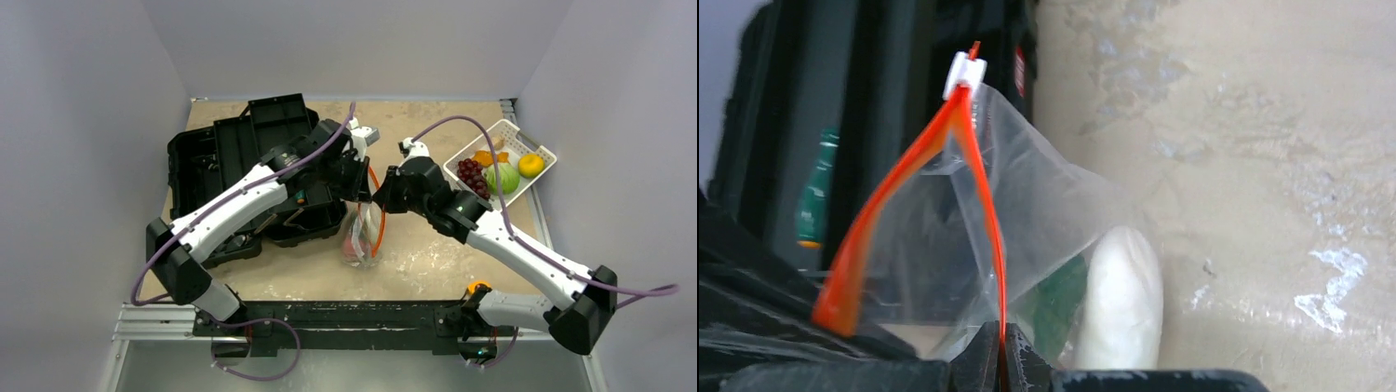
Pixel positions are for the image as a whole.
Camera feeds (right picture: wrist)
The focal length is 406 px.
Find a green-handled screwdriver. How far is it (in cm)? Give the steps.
Position in the image: (813, 197)
Edges: (807, 248), (824, 130)
Size in pixels = sqrt((824 - 807)**2 + (248 - 130)**2) = 119 px
Actual size ~ 8.6 cm
Depth = focal length * actual size / size in pixels = 406 * 8.6 / 119 = 29.3 cm
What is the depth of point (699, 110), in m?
0.593
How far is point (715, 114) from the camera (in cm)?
61.0
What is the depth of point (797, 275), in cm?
11.7
